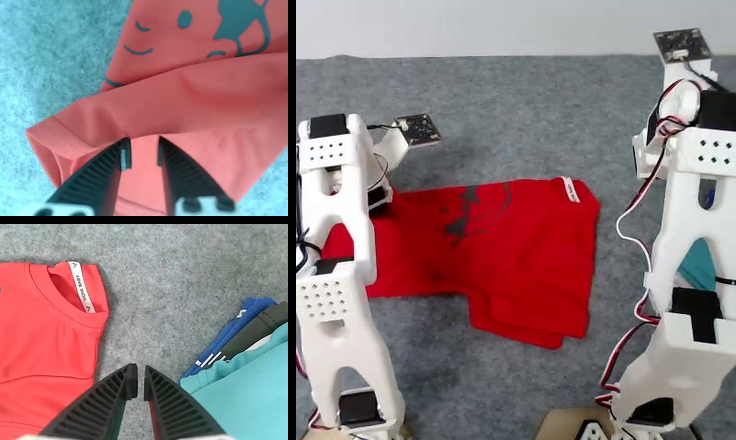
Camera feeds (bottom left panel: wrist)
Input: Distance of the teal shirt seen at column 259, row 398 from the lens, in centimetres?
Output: 18.2 cm
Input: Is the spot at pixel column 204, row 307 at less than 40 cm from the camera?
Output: Yes
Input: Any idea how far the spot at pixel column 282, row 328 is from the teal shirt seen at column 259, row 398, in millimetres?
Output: 68 mm
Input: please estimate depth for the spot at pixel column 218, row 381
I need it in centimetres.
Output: 19.5 cm
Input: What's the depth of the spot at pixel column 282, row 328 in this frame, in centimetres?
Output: 20.0 cm
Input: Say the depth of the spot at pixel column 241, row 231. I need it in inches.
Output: 9.4 in
